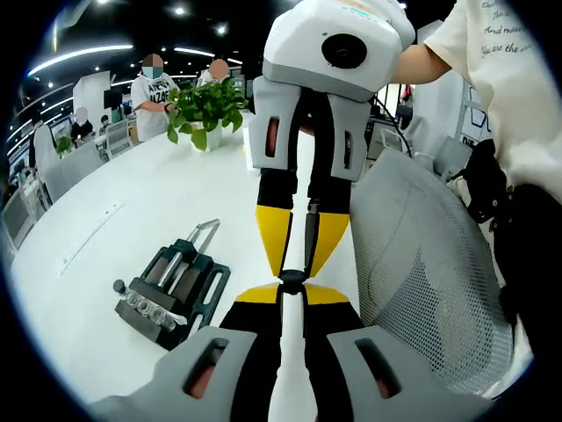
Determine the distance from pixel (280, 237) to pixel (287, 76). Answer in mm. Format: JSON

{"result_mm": 104}

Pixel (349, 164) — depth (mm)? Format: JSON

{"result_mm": 118}

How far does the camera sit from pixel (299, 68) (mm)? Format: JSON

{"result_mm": 87}

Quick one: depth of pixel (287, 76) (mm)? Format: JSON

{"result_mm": 99}

